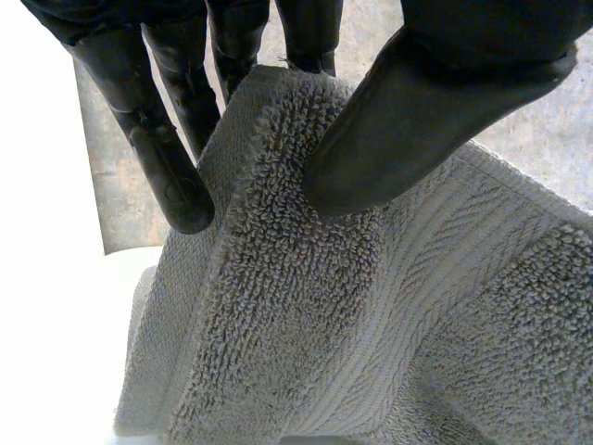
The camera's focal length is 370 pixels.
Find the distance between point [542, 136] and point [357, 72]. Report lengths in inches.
15.6
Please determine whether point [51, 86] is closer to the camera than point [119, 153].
Yep.
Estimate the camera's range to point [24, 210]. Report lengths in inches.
17.1
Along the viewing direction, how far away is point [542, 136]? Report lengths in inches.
28.0
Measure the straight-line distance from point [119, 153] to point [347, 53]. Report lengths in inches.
16.8
